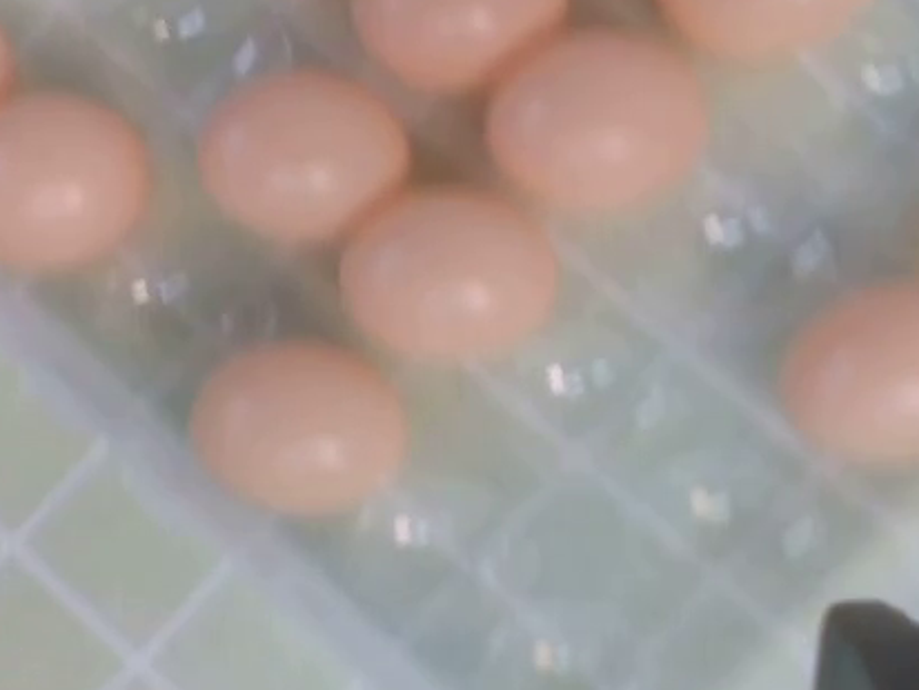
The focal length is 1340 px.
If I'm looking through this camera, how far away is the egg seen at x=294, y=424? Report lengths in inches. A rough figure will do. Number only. 13
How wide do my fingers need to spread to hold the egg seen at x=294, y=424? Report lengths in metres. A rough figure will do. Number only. 0.05
